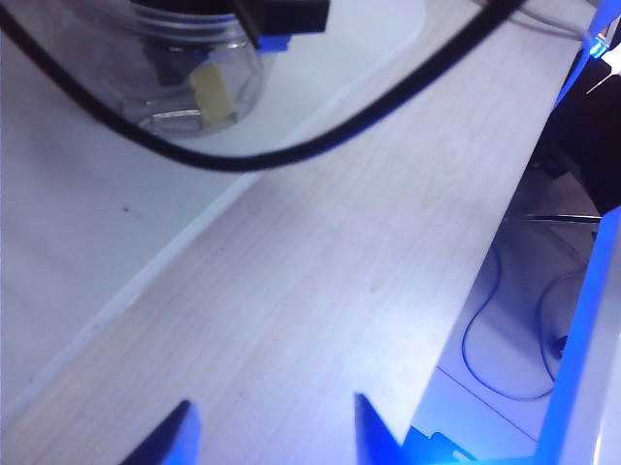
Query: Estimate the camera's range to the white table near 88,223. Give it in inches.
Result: ~6.9 in.
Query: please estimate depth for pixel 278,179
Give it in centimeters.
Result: ~27.8 cm.
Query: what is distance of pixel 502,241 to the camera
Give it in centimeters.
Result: ~127.3 cm.
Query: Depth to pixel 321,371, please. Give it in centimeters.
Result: ~24.2 cm.
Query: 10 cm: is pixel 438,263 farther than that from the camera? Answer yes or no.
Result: Yes.
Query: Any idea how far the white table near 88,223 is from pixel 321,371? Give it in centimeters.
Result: ~14.0 cm.
